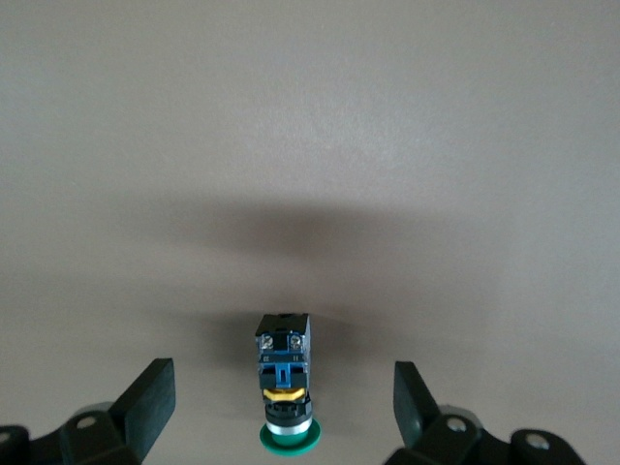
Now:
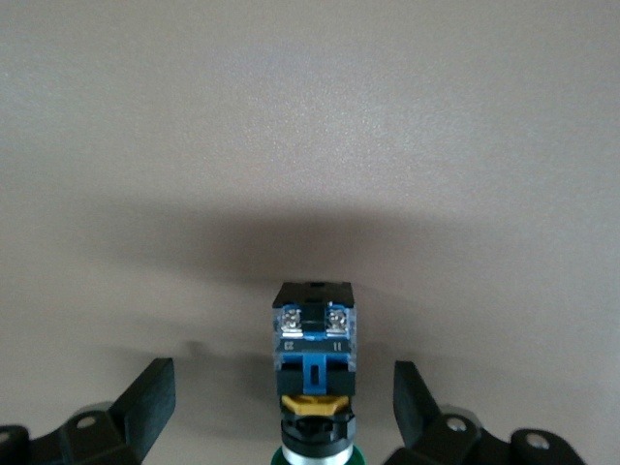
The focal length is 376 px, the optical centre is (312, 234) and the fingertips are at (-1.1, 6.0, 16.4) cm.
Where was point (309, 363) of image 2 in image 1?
[279, 368]
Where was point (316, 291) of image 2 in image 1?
[283, 321]
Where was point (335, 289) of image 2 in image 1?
[296, 320]
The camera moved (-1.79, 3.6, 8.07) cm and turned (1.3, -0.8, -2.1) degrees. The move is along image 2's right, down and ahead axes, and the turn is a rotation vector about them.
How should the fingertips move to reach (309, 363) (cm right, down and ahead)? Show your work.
Match in image 1: (279, 368)
Lens distortion: small
Corrected for the turn = (279, 368) rotated by (-1.3, 0.8, 2.1) degrees = (279, 376)
Disparity in x = 279 - 309 = -30 px
Pixels from centre = 279 - 312 = -33 px
Depth = (focal length × move right - pixels from centre × move ahead) / disparity = (376 × (-1.79) - (-33) × 8.07) / (-30) = (-673.04 - (-266.31)) / (-30) = -406.73 / (-30) = 13.6 cm
Right of the camera = (x - centre x) × depth / focal length = (309 - 312) × 13.6 / 376 = -0.1 cm
Down from the camera = (y - centre y) × depth / focal length = (363 - 234) × 13.6 / 376 = 4.7 cm
Offset = (right, down, depth) - fingertips = (-0.1, 4.7, 13.6) - (-1.1, 6.0, 16.4) = (1.0, -1.3, -2.8) cm
If I closed now, would that point be between the fingertips? maybe
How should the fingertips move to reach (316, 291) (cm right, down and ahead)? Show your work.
Match in image 1: (283, 321)
Lens distortion: small
Corrected for the turn = (283, 321) rotated by (-1.3, 0.8, 2.1) degrees = (285, 329)
Disparity in y = 329 - 291 = 38 px
Pixels from centre = 329 - 234 = 95 px
Depth = (focal length × move down - pixels from centre × move ahead) / disparity = (376 × 3.6 - 95 × 8.07) / 38 = (1353.6 - 766.65) / 38 = 586.95 / 38 = 15.4 cm
Right of the camera = (x - centre x) × depth / focal length = (316 - 312) × 15.4 / 376 = 0.2 cm
Down from the camera = (y - centre y) × depth / focal length = (291 - 234) × 15.4 / 376 = 2.3 cm
Offset = (right, down, depth) - fingertips = (0.2, 2.3, 15.4) - (-1.1, 6.0, 16.4) = (1.3, -3.7, -1.0) cm
If I closed now, would that point be between the fingertips? no
